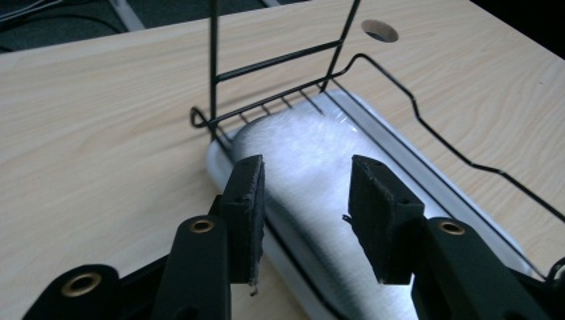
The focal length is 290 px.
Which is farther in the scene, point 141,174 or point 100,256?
point 141,174

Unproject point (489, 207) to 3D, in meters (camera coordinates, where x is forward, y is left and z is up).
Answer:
(0.232, -0.167, -0.038)

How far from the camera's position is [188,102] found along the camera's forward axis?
0.23 m

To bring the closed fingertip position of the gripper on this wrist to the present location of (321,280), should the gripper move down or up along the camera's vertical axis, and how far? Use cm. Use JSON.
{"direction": "down", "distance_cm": 5.1}

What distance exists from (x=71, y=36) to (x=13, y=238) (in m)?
1.33

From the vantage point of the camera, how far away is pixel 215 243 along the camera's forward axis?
6.3 centimetres

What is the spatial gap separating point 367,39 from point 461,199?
0.22 meters

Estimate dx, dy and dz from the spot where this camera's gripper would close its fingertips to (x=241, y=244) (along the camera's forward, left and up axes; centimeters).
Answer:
(-3.8, 2.0, -1.4)

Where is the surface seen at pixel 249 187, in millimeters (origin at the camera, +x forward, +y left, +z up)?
(81, 9, -8)

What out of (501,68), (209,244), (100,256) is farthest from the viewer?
(501,68)

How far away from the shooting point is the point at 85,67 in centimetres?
23.1

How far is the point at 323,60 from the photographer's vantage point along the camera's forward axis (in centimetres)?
29.8

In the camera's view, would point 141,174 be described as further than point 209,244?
Yes

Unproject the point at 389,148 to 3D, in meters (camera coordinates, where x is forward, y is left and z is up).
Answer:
(0.214, -0.079, 0.009)

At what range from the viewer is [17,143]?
0.602 feet

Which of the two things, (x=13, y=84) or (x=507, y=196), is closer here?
(x=13, y=84)

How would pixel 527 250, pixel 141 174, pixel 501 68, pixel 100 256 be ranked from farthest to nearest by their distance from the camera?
pixel 501 68 > pixel 527 250 > pixel 141 174 > pixel 100 256

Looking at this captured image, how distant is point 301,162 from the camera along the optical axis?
0.572 feet

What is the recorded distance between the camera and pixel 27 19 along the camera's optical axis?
1.15 meters

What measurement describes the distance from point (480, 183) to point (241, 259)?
0.25 meters

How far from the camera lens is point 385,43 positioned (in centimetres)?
34.4

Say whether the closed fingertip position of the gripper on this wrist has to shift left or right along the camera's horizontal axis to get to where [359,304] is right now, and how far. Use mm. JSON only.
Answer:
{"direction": "right", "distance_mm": 25}

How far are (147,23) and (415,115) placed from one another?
1420mm

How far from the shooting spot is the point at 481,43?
1.299ft

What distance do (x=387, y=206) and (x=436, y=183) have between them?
15.2 cm

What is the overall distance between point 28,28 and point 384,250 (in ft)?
5.13

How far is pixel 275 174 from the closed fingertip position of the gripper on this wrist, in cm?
5.5
